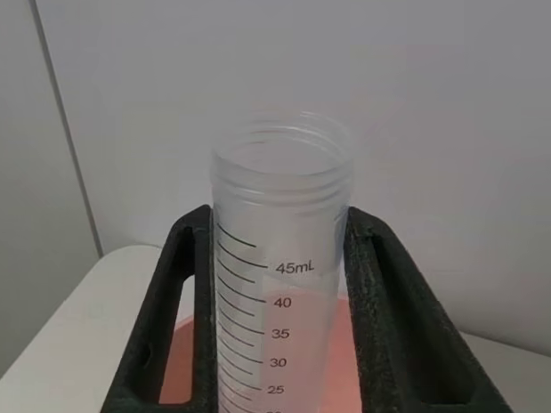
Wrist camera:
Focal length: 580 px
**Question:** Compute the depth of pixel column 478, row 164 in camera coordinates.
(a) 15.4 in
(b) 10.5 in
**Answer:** (b)

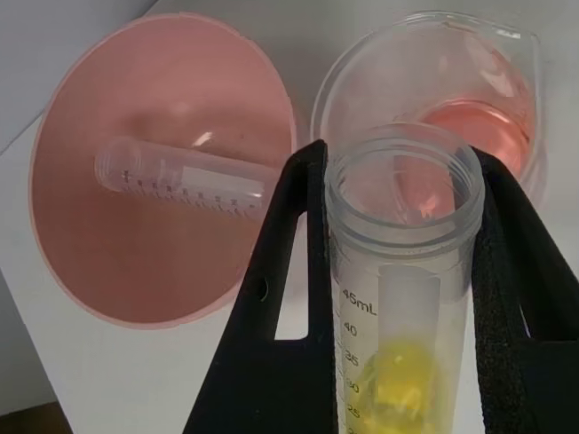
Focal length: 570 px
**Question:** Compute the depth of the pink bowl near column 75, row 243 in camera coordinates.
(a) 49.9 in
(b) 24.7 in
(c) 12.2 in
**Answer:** (c)

